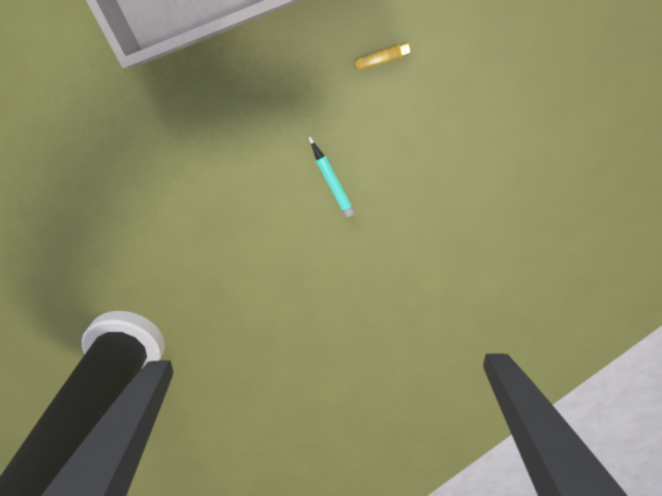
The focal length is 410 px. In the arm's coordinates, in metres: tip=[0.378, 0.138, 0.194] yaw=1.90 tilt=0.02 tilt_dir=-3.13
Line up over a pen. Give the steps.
Pen: pixel (332, 181)
Going straight down, the gripper lands at: (323, 143)
Offset right in the picture ≈ 0.009 m
Offset up in the picture ≈ -0.034 m
Picture right, in the arm's axes = (cos(yaw), sin(yaw)) = (cos(1.90), sin(1.90)) = (-0.323, 0.946)
Picture up, in the arm's axes = (-sin(yaw), cos(yaw)) = (-0.946, -0.323)
Move = offset right × picture right + offset up × picture up = 0.009 × (-0.323, 0.946) + (-0.034) × (-0.946, -0.323) = (0.029, 0.019) m
Target = tip + move = (0.378, 0.138) + (0.029, 0.019) = (0.407, 0.157) m
Length of the move = √(0.029² + 0.019²) = 0.035 m
Lined up before moving (within 0.02 m)? 0.035 ≥ 0.02, so no
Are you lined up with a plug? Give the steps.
Plug: pixel (382, 57)
Going straight down, the gripper lands at: (323, 143)
Offset right in the picture ≈ 0.052 m
Offset up in the picture ≈ 0.076 m
Picture right, in the arm's axes = (cos(yaw), sin(yaw)) = (cos(1.90), sin(1.90)) = (-0.323, 0.946)
Picture up, in the arm's axes = (-sin(yaw), cos(yaw)) = (-0.946, -0.323)
Move = offset right × picture right + offset up × picture up = 0.052 × (-0.323, 0.946) + 0.076 × (-0.946, -0.323) = (-0.089, 0.025) m
Target = tip + move = (0.378, 0.138) + (-0.089, 0.025) = (0.289, 0.163) m
Length of the move = √((-0.089)² + 0.025²) = 0.092 m
Lined up (within 0.02 m)? 0.092 ≥ 0.02, so no
